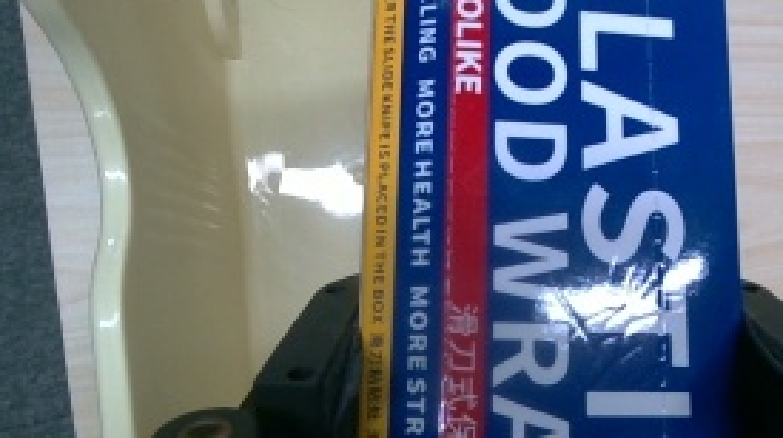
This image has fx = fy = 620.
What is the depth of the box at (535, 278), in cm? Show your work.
True size ≈ 5.3 cm
Endpoints: (365, 278), (738, 278)
Size in the image = 738 − 365 = 373 px
Distance from the camera = focal length × true size / size in the image = 620 × 5.3 / 373 = 8.8 cm
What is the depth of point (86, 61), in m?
0.196
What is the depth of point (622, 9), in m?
0.094
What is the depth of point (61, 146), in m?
0.332
